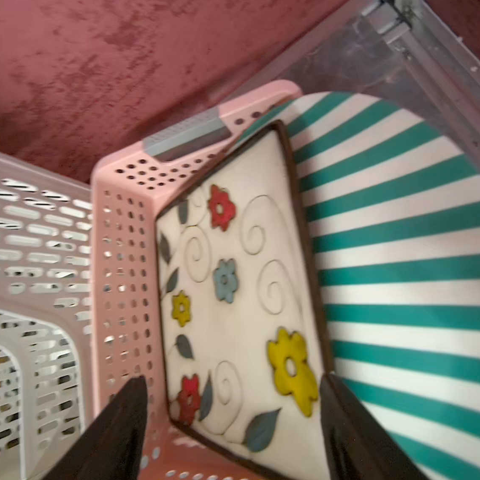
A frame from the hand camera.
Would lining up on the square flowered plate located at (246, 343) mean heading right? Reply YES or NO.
YES.
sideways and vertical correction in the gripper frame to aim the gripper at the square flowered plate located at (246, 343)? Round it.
Right by 0.01 m, down by 0.08 m.
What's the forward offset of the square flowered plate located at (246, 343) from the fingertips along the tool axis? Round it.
0.10 m.
